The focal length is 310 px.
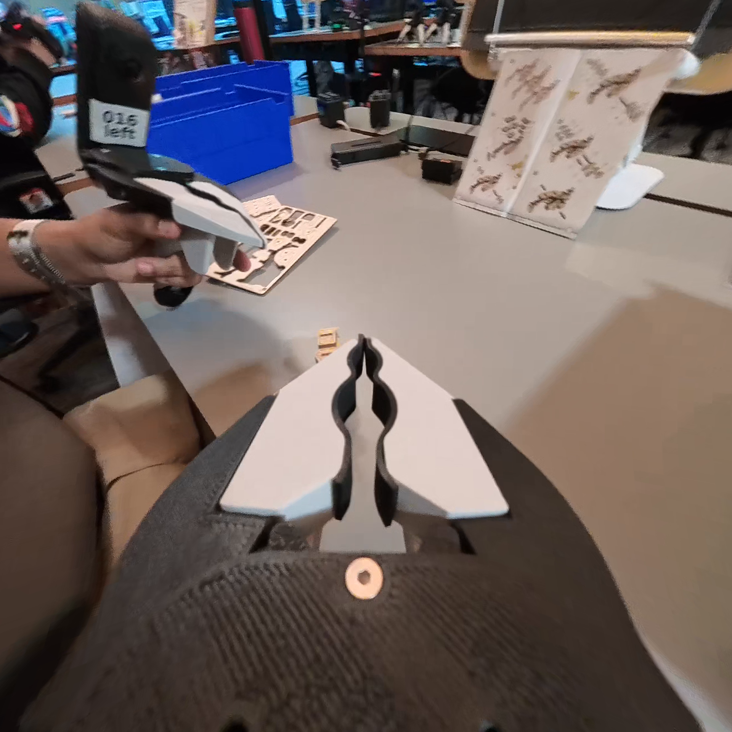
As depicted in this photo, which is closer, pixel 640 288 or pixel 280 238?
pixel 640 288

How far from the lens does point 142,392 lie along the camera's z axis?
1.159 ft

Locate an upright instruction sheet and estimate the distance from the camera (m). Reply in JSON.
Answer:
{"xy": [554, 138], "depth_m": 0.353}

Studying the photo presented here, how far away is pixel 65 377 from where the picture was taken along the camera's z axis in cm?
127.4

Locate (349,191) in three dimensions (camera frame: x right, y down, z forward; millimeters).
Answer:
(-26, -284, 501)

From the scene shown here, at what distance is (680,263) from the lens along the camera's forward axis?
31.7cm

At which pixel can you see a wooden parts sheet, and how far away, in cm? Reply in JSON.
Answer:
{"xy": [285, 237], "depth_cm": 39.9}

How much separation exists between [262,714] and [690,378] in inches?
12.63

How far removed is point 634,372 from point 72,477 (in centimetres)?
44.0

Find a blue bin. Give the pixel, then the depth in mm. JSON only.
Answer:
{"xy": [225, 119], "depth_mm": 495}

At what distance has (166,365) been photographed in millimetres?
723

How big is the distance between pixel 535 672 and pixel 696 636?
18.5 centimetres

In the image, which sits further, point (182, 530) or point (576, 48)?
point (576, 48)

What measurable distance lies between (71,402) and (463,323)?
5.037ft

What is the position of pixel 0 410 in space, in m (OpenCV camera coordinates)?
(-0.276, 0.034, 0.232)

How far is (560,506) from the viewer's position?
65 mm

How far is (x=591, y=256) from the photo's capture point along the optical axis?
0.338 m

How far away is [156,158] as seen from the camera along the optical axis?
0.866ft

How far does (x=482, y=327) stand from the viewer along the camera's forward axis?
28.1cm

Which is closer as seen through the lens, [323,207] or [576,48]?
[576,48]
